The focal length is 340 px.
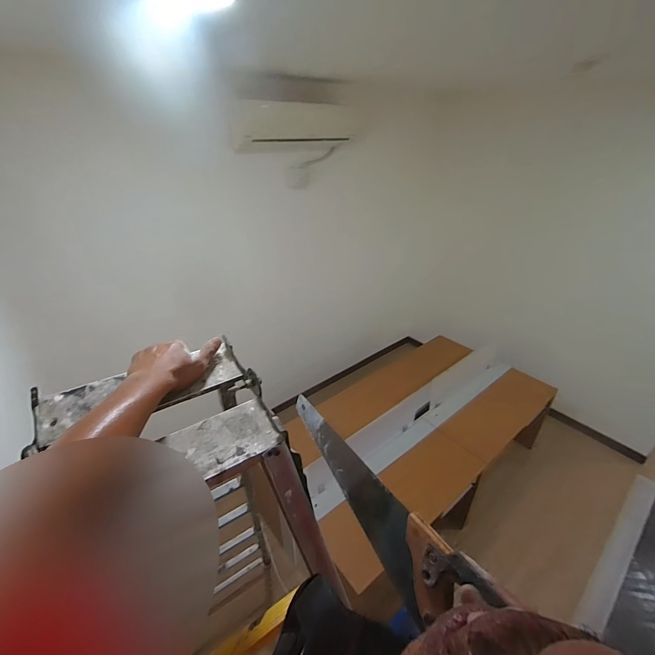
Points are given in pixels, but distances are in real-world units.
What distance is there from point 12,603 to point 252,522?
130.5 centimetres

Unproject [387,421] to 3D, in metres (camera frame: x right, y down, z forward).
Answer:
(0.431, 0.682, 2.432)

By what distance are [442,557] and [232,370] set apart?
1.288 ft

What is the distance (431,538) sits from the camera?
1.385 ft

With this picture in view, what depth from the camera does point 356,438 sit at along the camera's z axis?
2400mm

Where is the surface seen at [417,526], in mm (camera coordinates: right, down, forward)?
(117, 260, 438)

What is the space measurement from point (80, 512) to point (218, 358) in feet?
0.90

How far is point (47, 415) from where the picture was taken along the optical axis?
18.05 inches

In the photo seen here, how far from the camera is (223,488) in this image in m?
1.02

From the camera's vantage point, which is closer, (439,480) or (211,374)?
(211,374)

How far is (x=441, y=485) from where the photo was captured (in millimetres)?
2124

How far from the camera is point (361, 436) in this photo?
7.885ft

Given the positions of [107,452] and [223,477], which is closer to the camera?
[107,452]

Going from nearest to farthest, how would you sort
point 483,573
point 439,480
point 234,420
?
point 483,573 → point 234,420 → point 439,480

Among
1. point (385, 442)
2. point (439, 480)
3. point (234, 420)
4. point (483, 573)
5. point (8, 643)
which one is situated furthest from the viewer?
point (385, 442)

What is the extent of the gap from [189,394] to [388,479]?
203.8 centimetres

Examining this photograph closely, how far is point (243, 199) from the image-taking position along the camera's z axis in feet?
8.81

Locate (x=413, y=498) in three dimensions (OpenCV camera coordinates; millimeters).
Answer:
(548, 1091, 2142)

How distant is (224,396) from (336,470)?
0.27m

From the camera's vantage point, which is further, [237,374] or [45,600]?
[237,374]

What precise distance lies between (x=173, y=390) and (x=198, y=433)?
0.240 ft

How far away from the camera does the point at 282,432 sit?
0.47 metres

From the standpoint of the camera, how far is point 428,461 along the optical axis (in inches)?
87.41
